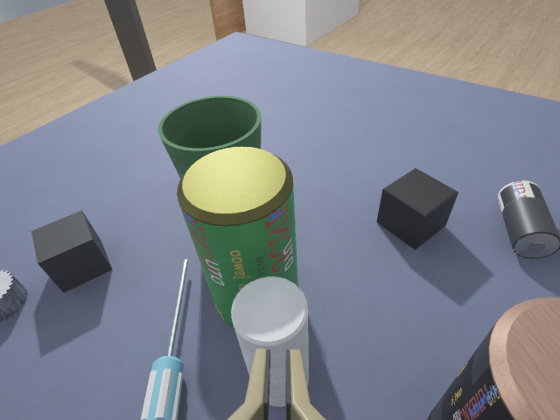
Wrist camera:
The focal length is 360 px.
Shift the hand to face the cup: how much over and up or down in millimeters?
63 millimeters to the left, 67 millimeters up.
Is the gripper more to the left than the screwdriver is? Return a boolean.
False
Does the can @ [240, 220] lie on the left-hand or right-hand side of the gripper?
Left.
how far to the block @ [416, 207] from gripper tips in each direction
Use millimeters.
108 millimeters to the right, 12 millimeters up, 154 millimeters forward.
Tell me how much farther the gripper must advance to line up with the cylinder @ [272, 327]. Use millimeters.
27 millimeters.
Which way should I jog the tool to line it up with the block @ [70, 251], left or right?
Left.
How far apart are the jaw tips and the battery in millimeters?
247 millimeters.
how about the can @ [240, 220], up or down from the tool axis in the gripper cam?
Up.
